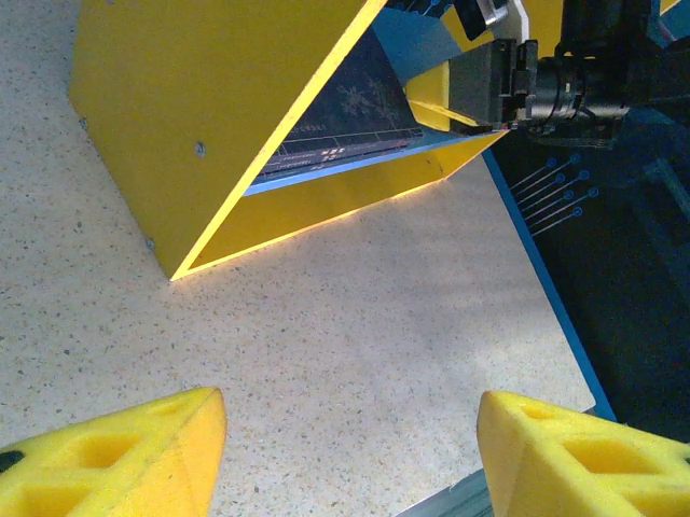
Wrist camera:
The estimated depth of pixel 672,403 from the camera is 658 mm.
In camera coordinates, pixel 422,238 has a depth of 603 mm.
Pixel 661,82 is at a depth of 306 mm.
